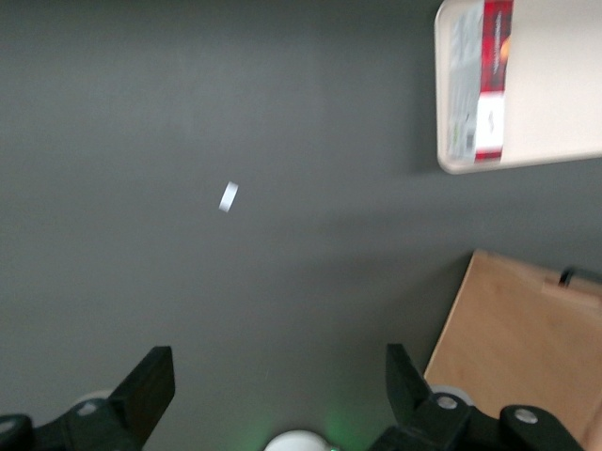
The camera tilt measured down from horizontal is 75°.
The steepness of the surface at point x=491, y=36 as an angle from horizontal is 3°.
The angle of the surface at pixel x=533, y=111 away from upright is 90°.
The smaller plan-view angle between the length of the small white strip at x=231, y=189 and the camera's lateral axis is 65°.
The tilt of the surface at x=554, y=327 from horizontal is 90°.
